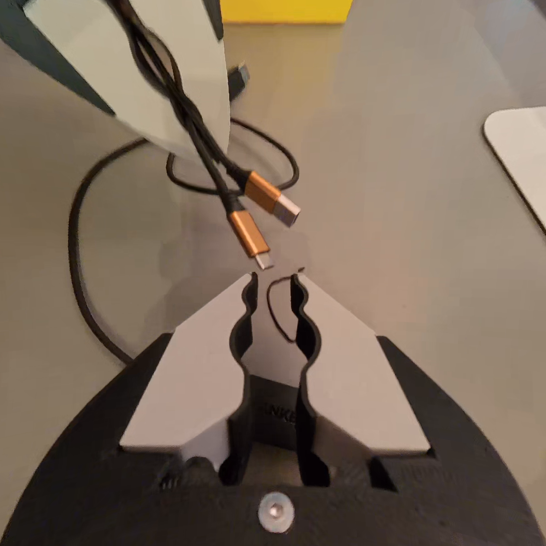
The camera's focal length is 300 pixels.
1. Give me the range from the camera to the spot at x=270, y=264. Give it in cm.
13.2
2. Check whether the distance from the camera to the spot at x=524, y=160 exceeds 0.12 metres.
Yes.
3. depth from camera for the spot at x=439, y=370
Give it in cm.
17.7
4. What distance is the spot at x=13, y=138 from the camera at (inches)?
8.8
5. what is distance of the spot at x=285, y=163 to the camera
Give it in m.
0.242
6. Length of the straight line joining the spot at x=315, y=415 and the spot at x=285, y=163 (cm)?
21.0
